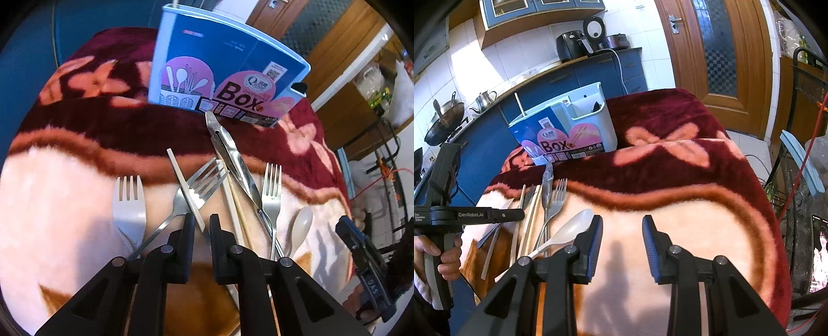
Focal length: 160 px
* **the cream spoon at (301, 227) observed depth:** 15.0 centimetres.
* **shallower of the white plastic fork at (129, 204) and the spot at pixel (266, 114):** The white plastic fork at (129, 204).
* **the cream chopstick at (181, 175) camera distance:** 13.2 centimetres.
